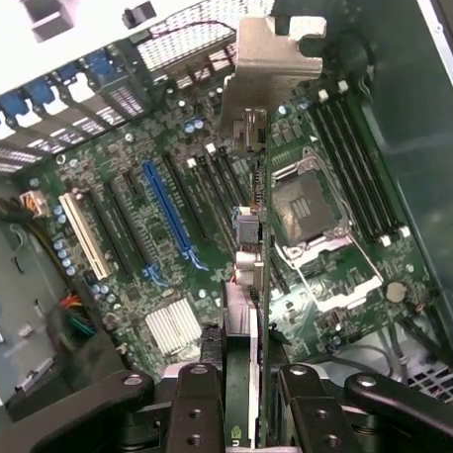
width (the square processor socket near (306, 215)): 0.046 m
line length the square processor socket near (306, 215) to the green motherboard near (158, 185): 0.143 m
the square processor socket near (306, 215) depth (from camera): 0.375 m
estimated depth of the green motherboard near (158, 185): 0.363 m
